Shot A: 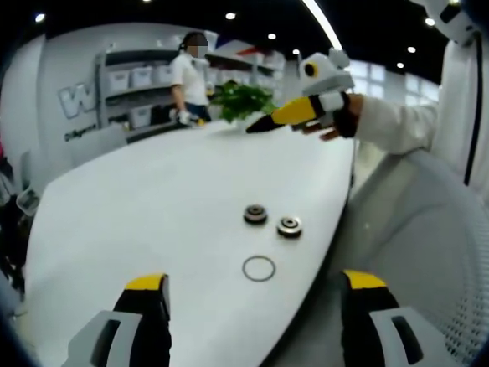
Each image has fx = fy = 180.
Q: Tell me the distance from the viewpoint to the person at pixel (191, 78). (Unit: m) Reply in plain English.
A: Somewhere near 1.38 metres.
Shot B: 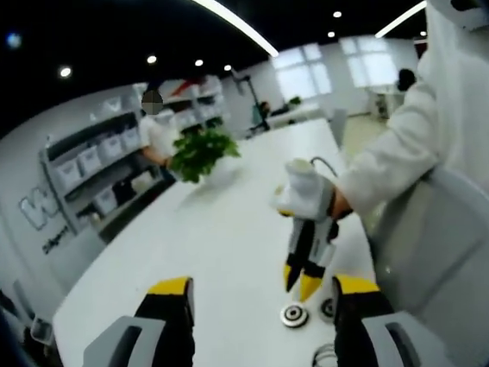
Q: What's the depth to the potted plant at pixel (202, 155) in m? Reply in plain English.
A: 0.82 metres.
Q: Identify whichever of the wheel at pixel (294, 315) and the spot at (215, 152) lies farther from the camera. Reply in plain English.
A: The spot at (215, 152) is more distant.
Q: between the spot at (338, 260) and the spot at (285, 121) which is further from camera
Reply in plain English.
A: The spot at (285, 121) is deeper.
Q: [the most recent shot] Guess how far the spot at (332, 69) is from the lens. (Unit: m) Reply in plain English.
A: It's roughly 3.84 metres from the lens.
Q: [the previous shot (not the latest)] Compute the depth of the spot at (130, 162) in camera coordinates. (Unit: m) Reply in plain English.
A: Approximately 0.64 metres.
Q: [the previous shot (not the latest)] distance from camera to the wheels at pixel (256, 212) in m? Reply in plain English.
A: I'd estimate 0.31 metres.
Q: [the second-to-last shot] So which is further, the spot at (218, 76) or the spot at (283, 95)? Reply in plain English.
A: Farther: the spot at (283, 95)
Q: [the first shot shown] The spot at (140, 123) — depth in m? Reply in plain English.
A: Somewhere near 2.02 metres.
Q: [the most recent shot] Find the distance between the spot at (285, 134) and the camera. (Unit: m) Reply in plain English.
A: The spot at (285, 134) sits about 1.51 metres away.
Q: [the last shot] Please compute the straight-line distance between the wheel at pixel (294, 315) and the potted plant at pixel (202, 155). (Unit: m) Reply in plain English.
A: About 0.74 metres, straight-line.
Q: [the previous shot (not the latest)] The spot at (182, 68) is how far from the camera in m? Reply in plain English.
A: Somewhere near 1.28 metres.
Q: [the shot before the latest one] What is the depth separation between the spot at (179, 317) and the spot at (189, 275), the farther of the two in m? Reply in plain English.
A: Estimated 0.06 metres.
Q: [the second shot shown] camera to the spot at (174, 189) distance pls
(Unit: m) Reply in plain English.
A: Estimated at 1.23 metres.
